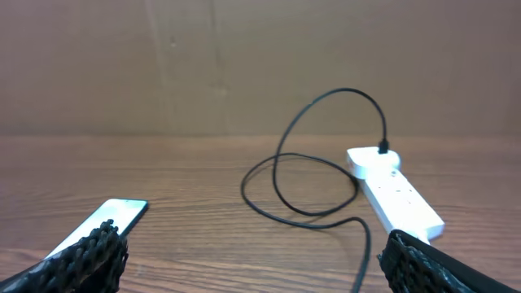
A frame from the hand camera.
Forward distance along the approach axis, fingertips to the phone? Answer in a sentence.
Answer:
Moving straight along its axis, the tool tip reaches the level of the phone after 0.244m.
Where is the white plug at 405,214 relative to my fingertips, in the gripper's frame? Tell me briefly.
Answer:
Go 0.182m right, 0.142m down and 0.191m forward.
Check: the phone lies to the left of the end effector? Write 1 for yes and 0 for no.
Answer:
1
